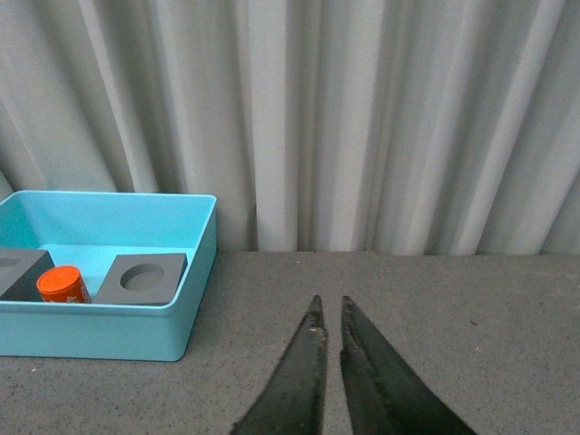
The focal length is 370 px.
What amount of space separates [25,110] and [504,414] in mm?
689

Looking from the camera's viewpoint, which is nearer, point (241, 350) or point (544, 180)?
point (241, 350)

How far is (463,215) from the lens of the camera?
2.003 feet

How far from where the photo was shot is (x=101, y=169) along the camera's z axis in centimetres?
55.9

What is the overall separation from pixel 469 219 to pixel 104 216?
59.6 cm

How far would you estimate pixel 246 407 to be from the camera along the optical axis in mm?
386

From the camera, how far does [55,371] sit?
42.2 centimetres

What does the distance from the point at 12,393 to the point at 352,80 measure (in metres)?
0.54

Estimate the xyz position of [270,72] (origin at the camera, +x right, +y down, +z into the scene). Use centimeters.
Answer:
(-2.5, -18.5, 47.2)

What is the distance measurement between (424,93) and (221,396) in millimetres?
466

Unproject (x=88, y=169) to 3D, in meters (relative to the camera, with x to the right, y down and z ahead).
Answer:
(-0.304, -0.072, 0.556)

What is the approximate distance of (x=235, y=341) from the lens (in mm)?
462

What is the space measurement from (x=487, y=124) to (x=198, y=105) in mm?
421

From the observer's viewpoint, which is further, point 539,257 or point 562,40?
point 539,257

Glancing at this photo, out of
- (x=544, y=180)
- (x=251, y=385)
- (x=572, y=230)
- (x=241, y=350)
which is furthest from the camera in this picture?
(x=572, y=230)

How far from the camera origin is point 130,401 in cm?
39.2

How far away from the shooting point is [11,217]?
0.56 m

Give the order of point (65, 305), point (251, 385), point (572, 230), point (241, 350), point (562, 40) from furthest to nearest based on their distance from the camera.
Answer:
1. point (572, 230)
2. point (562, 40)
3. point (241, 350)
4. point (251, 385)
5. point (65, 305)

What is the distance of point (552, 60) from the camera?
499 millimetres

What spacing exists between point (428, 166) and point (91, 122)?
504mm

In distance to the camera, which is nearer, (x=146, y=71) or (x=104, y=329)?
(x=104, y=329)

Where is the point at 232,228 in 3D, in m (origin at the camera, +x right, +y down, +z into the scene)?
(-0.098, 0.018, 0.634)

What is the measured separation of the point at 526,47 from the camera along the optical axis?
1.533ft
